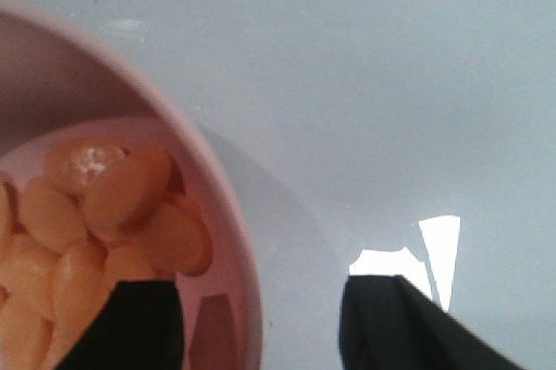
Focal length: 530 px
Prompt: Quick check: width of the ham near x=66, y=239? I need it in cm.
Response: ~2.1 centimeters.

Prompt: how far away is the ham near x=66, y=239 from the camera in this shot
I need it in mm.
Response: ~154 millimeters.

